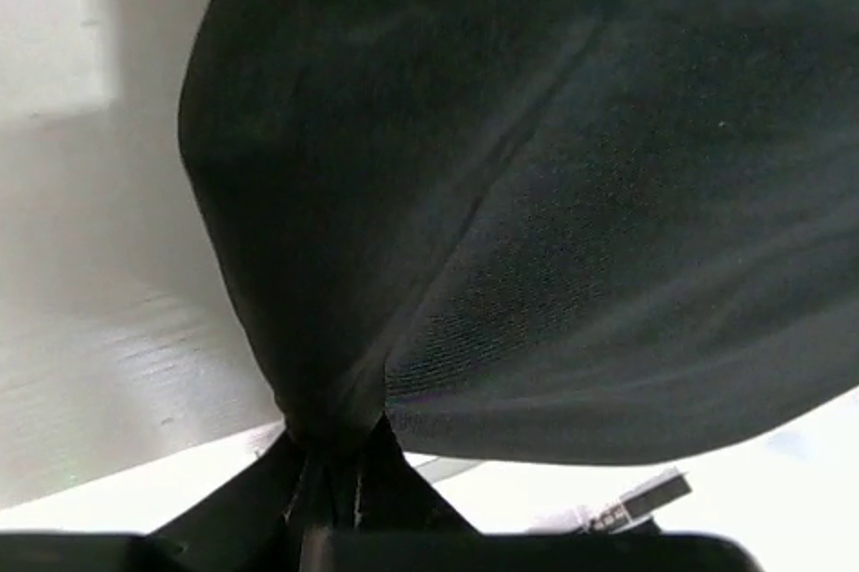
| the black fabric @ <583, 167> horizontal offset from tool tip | right by 4 cm |
